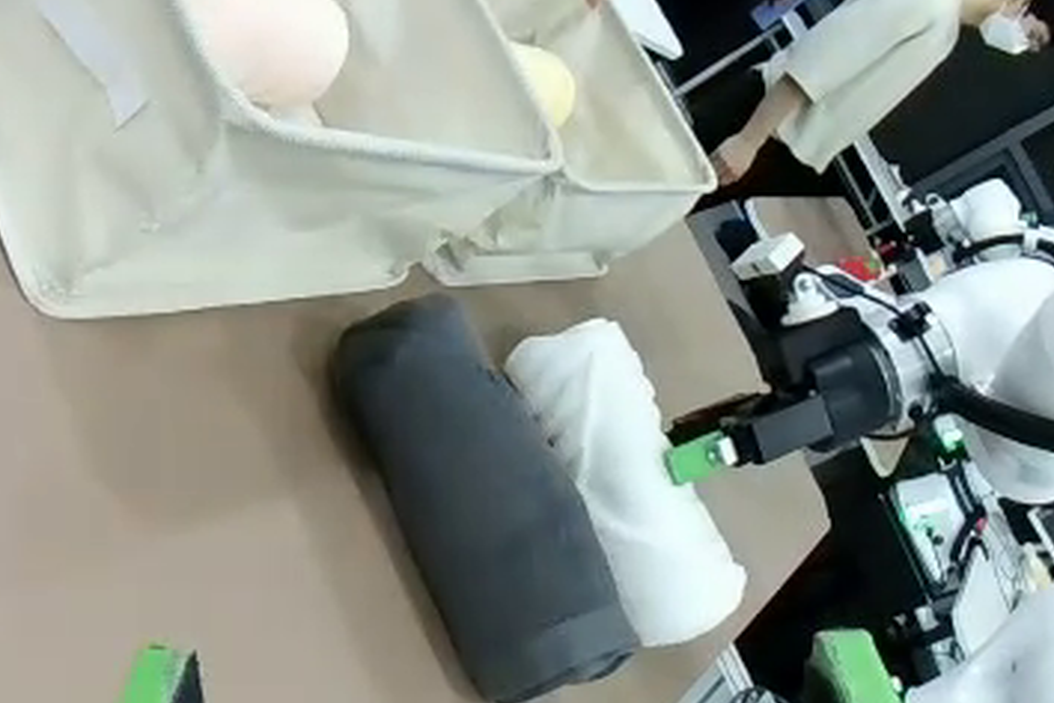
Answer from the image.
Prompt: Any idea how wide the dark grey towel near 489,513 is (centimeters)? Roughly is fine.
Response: 8 cm.

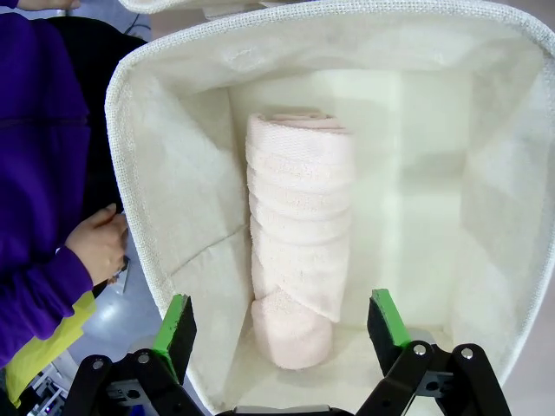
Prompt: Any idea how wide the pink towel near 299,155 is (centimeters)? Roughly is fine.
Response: 7 cm.

